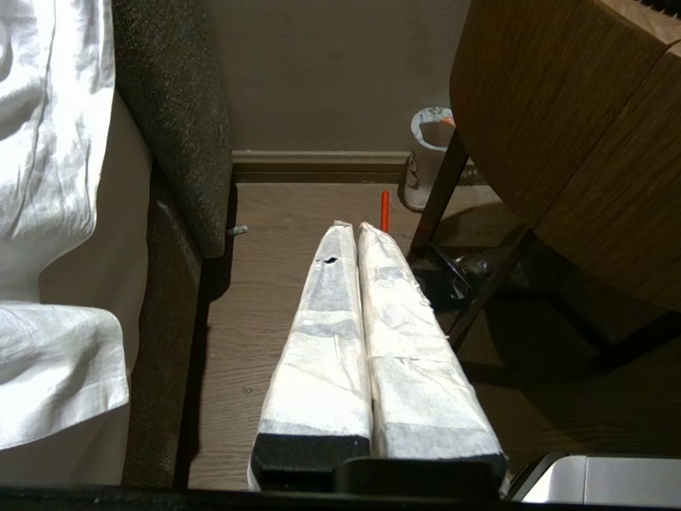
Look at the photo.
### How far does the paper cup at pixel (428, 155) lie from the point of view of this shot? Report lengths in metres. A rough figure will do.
0.78

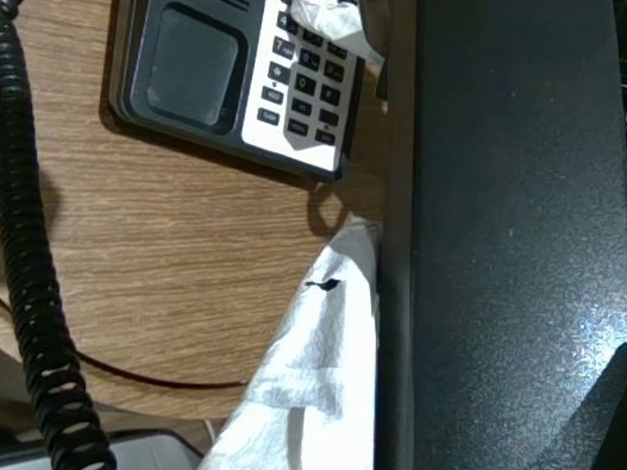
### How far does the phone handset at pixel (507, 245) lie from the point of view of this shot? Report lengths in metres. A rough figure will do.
0.10

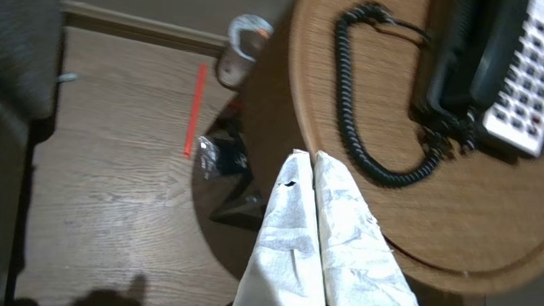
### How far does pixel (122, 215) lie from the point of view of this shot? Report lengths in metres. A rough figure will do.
0.84

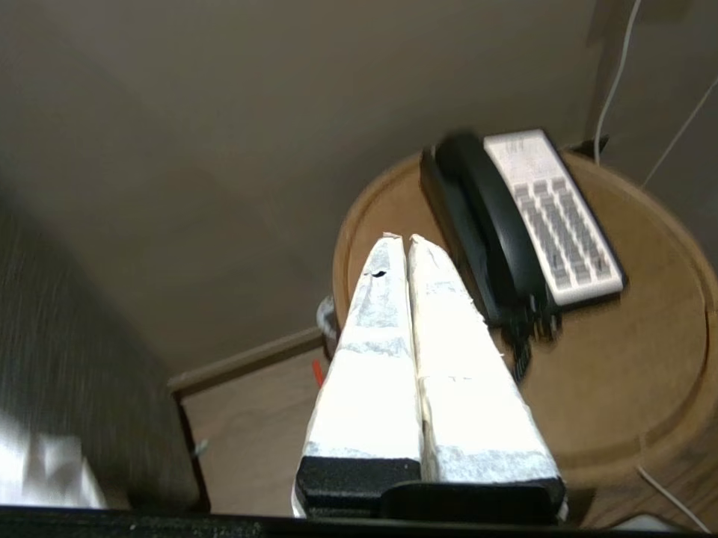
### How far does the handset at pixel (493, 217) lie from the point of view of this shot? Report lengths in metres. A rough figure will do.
0.46

